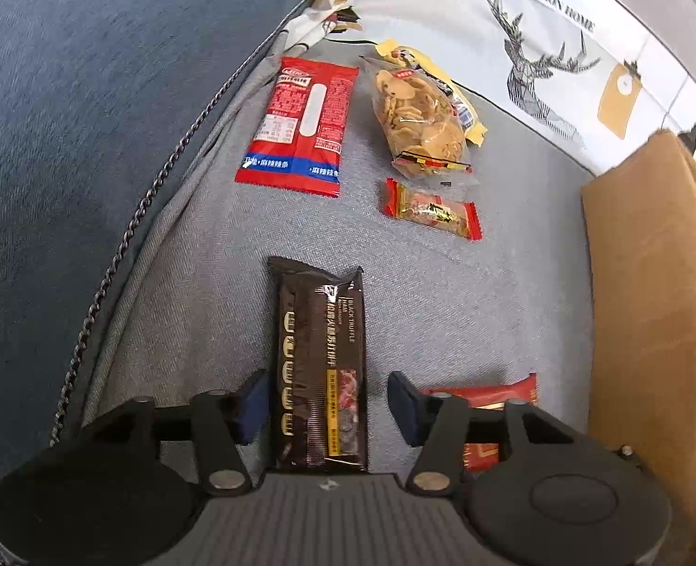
[request] Estimate depth: the red-and-blue packet seen at 301,126. In m, please.
[reply] 0.216
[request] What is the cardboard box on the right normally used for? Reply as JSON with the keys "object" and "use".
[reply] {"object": "cardboard box", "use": "storing or shipping things"}
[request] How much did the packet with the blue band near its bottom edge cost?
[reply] The photo doesn't show what that packet cost, so I can't tell.
[request] What distance separates the red-and-blue packet seen at 301,126 from the spot at 412,342 in m?
[reply] 0.155
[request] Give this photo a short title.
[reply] Gripper over packaged snacks on grey fabric
